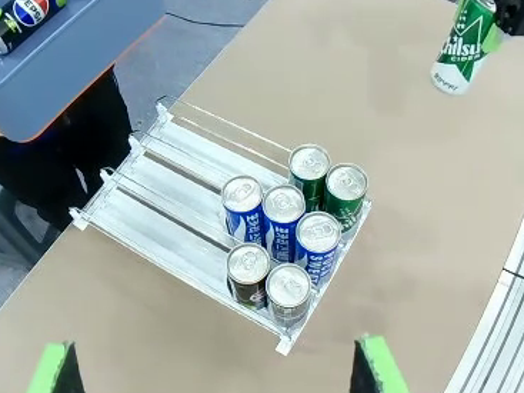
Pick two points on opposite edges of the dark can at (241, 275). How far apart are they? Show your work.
Physical span ≈ 4.6 cm
Edges: (227, 275), (267, 275)
Span in pixels = 267 - 227 = 40 px
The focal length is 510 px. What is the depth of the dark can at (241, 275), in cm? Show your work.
Distance from the camera = focal length * physical span / span in pixels = 510 * 4.6 / 40 = 58.6 cm
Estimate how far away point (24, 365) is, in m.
0.681
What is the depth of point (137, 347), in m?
0.679
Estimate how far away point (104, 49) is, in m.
0.598
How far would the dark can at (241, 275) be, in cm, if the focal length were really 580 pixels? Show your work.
Distance from the camera = focal length * physical span / span in pixels = 580 * 4.6 / 40 = 66.7 cm
